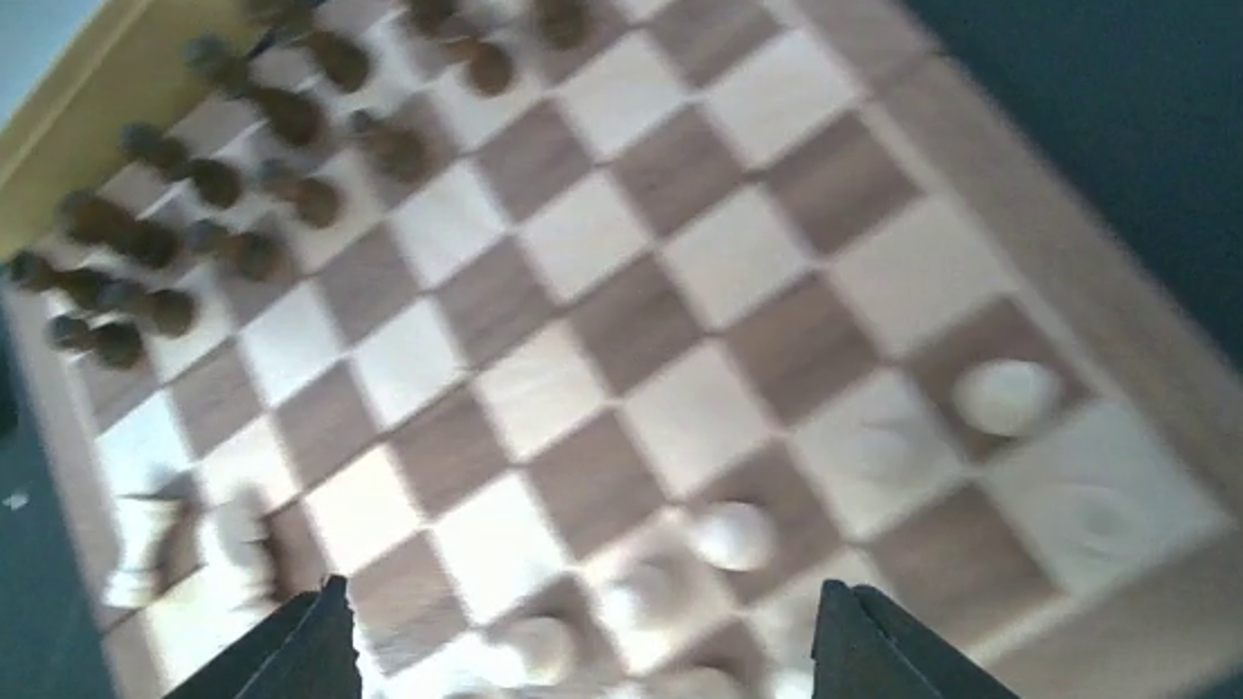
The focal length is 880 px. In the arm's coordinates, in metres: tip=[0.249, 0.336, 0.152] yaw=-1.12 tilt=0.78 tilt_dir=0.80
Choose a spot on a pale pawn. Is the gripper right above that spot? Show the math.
Pale pawn: at (731, 538)
Going straight down, the gripper lands at: (749, 598)
Offset right in the picture ≈ -0.002 m
Offset up in the picture ≈ 0.013 m
Picture right, in the arm's axes = (cos(yaw), sin(yaw)) = (cos(-1.12), sin(-1.12)) = (0.436, -0.900)
Picture up, in the arm's axes = (-sin(yaw), cos(yaw)) = (0.900, 0.436)
Move = offset right * picture right + offset up * picture up = -0.002 * (0.436, -0.900) + 0.013 * (0.900, 0.436) = (0.011, 0.007) m
Goal = tip + move = (0.249, 0.336) + (0.011, 0.007) = (0.260, 0.343) m
Length of the move = sqrt(0.011^2 + 0.007^2) = 0.013 m
Lined up (within 0.02 m)? 0.013 < 0.02, so yes
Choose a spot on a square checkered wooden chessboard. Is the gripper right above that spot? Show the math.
Square checkered wooden chessboard: at (675, 264)
Going straight down, the gripper lands at: (749, 598)
Offset right in the picture ≈ -0.014 m
Offset up in the picture ≈ 0.082 m
Picture right, in the arm's axes = (cos(yaw), sin(yaw)) = (cos(-1.12), sin(-1.12)) = (0.436, -0.900)
Picture up, in the arm's axes = (-sin(yaw), cos(yaw)) = (0.900, 0.436)
Move = offset right * picture right + offset up * picture up = -0.014 * (0.436, -0.900) + 0.082 * (0.900, 0.436) = (0.068, 0.048) m
Goal = tip + move = (0.249, 0.336) + (0.068, 0.048) = (0.317, 0.384) m
Length of the move = sqrt(0.068^2 + 0.048^2) = 0.083 m
Lined up (within 0.02 m)? 0.083 >= 0.02, so no
